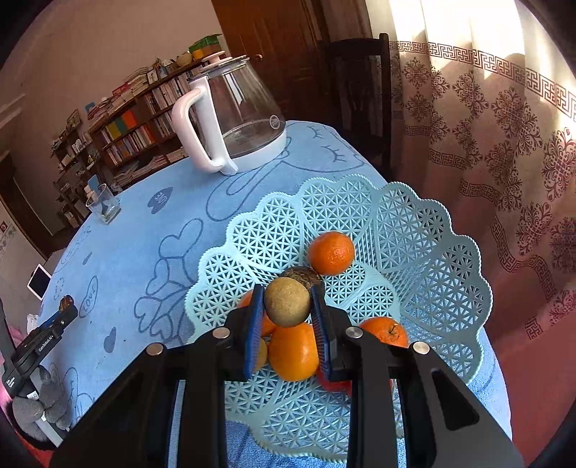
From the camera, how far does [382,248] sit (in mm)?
186

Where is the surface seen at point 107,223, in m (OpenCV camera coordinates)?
(-0.421, -0.029, 0.398)

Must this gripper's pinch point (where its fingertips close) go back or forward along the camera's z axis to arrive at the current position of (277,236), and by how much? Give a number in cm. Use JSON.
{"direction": "forward", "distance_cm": 8.1}

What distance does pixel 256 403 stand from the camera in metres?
0.11

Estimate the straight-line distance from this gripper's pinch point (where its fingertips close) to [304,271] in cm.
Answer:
5.1

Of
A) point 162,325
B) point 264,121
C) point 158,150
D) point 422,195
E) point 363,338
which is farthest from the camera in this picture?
point 158,150

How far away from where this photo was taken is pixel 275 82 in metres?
1.53

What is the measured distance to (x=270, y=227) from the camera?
0.21 m

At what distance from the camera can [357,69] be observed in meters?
0.81

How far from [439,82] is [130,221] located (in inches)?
36.05

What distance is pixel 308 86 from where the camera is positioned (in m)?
1.55

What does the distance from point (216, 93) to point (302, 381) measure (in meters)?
0.37

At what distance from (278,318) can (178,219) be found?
0.887 feet

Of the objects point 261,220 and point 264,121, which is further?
point 264,121

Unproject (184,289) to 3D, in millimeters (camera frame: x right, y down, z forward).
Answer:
(-113, 60, 223)

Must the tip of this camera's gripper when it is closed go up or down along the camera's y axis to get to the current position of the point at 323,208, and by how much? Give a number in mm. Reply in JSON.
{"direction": "up", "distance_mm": 62}

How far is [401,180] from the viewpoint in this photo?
991mm

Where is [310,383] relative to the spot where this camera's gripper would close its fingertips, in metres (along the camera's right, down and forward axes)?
(0.017, 0.071, 0.005)

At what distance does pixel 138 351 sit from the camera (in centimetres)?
18.2

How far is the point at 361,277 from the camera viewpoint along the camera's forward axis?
0.606ft

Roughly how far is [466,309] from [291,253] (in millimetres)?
159

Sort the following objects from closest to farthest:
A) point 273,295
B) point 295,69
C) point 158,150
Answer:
point 273,295 → point 295,69 → point 158,150

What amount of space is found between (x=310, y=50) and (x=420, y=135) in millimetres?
1244

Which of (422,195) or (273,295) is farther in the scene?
(422,195)

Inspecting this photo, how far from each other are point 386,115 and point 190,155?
0.95m

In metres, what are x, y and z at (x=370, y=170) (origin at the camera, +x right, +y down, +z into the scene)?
(0.120, -0.093, 0.288)

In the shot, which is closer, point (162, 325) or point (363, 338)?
point (363, 338)
